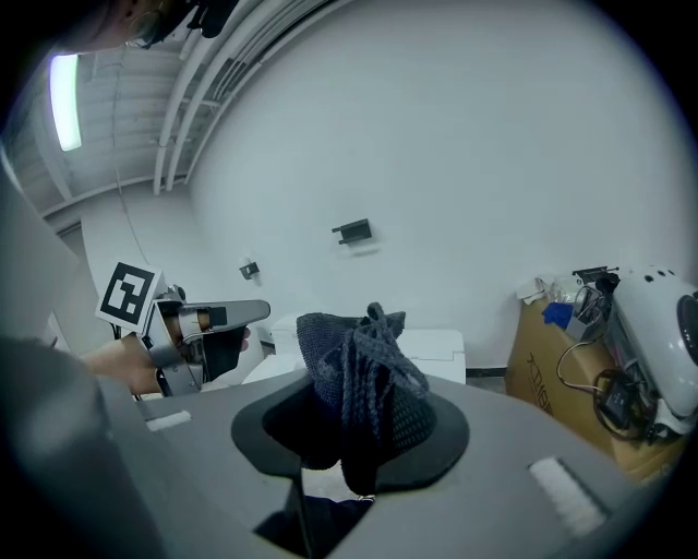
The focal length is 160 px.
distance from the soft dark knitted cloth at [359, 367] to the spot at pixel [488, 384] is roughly 1.299 metres
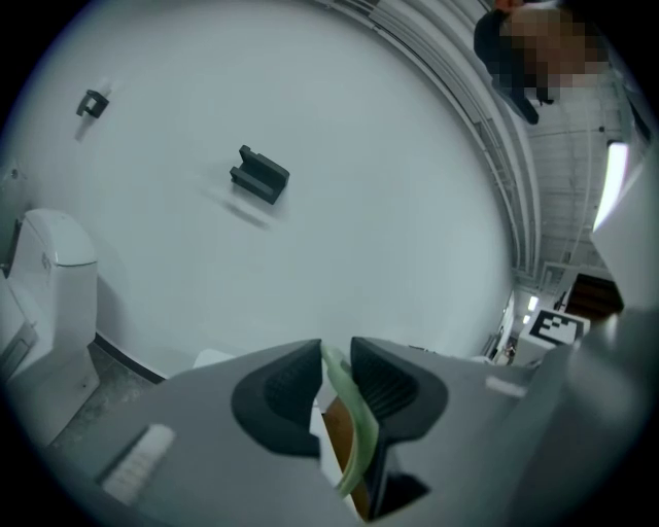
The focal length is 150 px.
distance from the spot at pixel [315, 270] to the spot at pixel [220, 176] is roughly 0.487 metres
